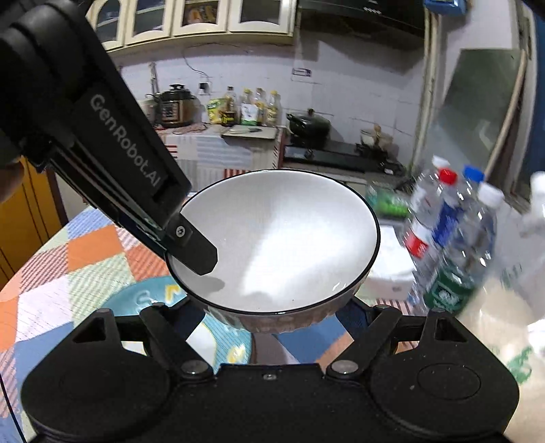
Question: point column 389, row 113 further from lens than point column 284, row 32
Answer: Yes.

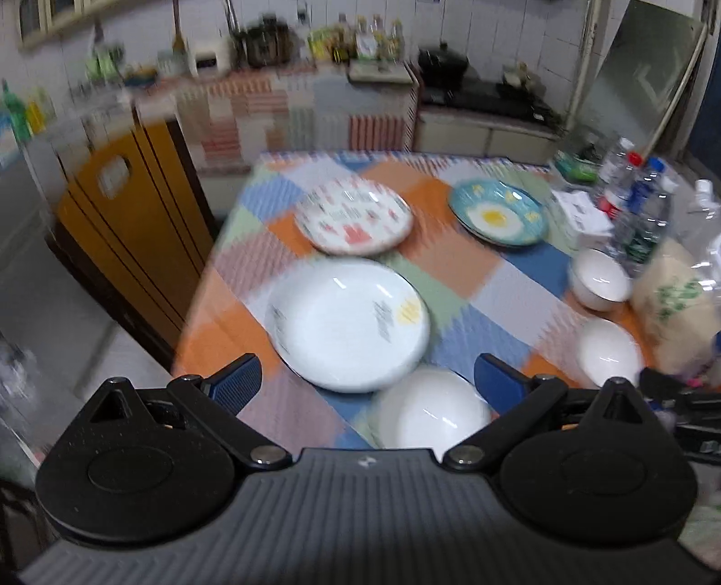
Question: point column 169, row 194 further from lens than point column 465, row 38
Answer: No.

